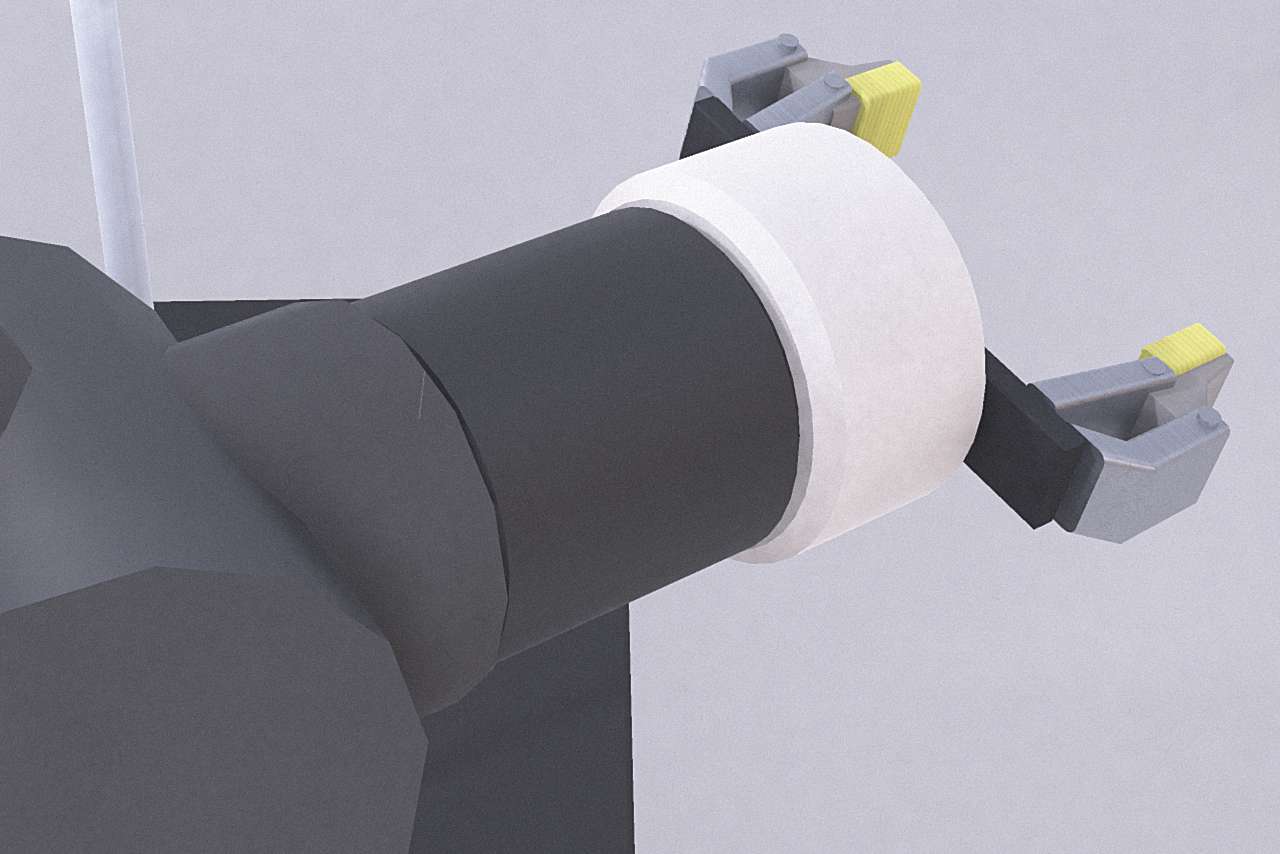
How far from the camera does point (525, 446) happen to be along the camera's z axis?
46.5 cm

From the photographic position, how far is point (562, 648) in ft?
2.801

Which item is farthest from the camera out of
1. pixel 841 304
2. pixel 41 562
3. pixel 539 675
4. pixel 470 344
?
pixel 539 675

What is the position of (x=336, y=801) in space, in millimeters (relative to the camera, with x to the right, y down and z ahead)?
(-46, 57, 424)

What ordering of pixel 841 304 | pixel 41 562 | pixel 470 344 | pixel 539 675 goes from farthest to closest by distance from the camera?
pixel 539 675, pixel 841 304, pixel 470 344, pixel 41 562

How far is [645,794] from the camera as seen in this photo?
174.1 centimetres

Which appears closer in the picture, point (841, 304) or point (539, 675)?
point (841, 304)

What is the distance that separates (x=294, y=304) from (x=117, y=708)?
10.8cm

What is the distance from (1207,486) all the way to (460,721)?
4.161ft

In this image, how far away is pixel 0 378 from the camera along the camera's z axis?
420mm

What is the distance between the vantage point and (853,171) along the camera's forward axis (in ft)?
1.701

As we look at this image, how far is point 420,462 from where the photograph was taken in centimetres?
45.1

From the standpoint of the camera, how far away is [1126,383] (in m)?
0.534

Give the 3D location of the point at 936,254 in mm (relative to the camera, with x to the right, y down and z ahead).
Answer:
(54, -32, 515)

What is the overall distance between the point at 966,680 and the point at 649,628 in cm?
21.4

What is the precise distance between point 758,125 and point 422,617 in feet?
0.523

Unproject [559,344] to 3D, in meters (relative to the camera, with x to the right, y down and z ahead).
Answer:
(-0.014, -0.014, 0.476)

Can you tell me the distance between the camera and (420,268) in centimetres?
226.6

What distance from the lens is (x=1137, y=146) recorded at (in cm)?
242.6

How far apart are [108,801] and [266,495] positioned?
55 millimetres

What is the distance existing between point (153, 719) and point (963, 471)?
165.3 centimetres
